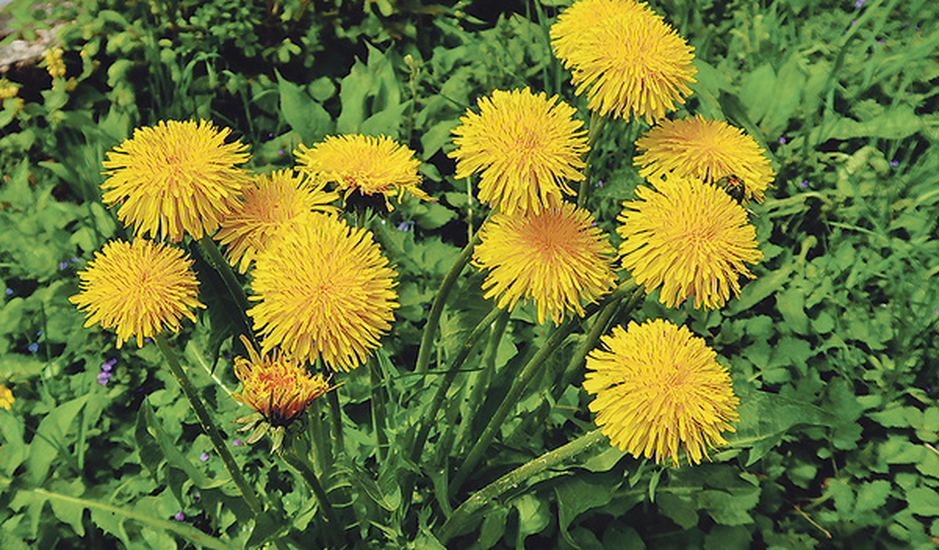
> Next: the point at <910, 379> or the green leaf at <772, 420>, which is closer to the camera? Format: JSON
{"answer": "green leaf at <772, 420>"}
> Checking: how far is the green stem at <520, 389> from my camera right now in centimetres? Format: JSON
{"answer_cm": 21.7}
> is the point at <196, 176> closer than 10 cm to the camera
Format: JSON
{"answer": false}
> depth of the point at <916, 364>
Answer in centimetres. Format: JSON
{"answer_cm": 31.2}
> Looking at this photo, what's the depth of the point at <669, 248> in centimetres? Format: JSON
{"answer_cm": 18.7}
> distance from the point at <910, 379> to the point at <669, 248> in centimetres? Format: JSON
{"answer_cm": 18.7}
